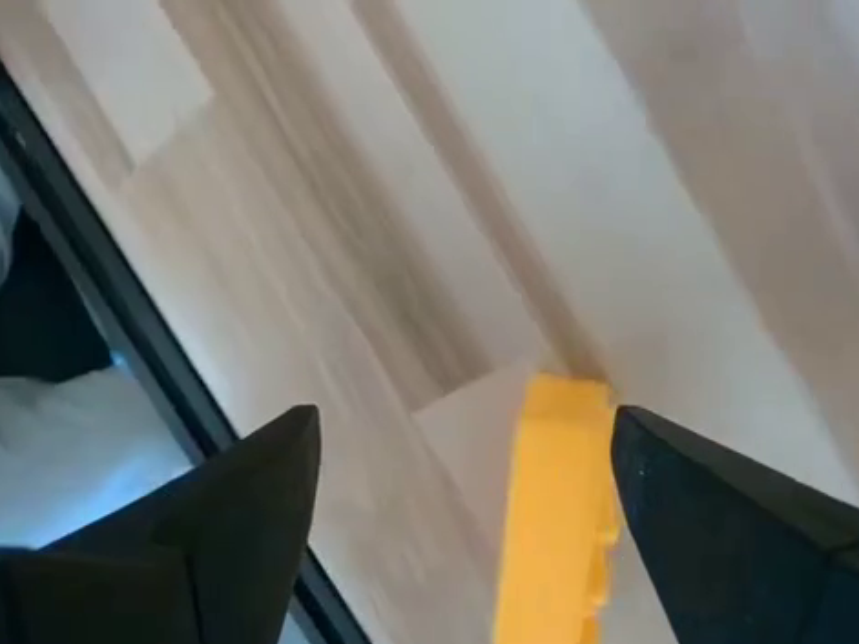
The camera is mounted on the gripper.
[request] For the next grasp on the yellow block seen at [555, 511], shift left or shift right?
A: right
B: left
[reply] A
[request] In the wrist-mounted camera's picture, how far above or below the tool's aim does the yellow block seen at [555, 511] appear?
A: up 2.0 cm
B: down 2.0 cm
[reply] B
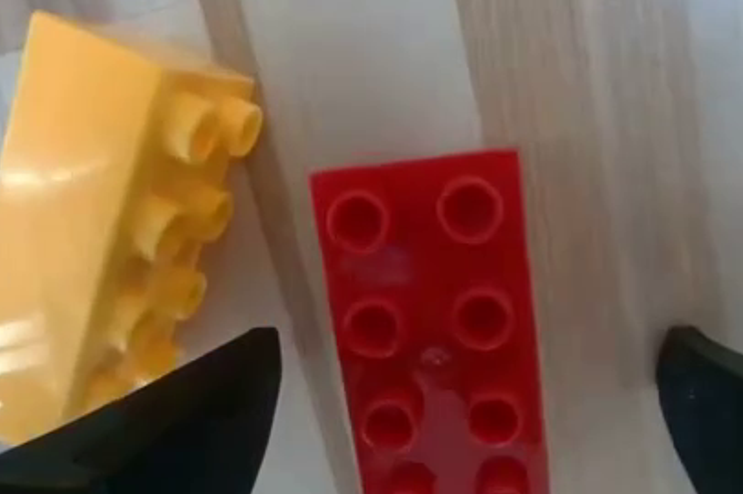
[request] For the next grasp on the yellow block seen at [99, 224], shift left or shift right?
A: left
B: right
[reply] A
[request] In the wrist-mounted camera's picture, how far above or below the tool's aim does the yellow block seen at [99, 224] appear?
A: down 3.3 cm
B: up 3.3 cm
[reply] B
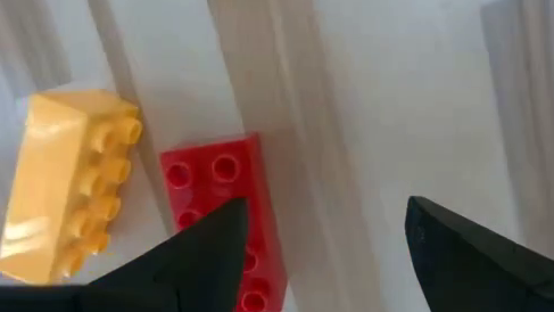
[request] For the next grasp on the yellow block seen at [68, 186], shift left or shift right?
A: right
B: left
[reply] B
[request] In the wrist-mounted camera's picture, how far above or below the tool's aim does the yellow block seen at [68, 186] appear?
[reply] Up 0.6 cm.
